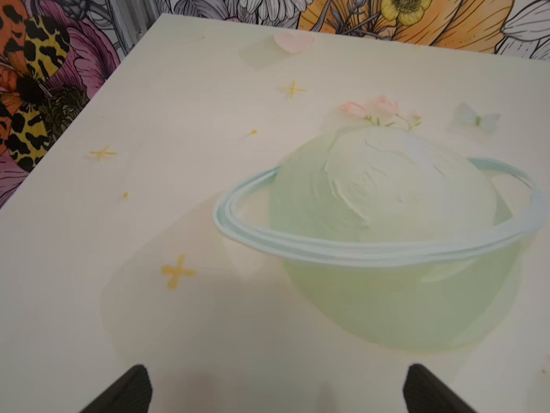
Prompt: Any idea how wide the ringed planet is?
Response: 218 mm

Prompt: Range to the ringed planet?
Response: 207 mm

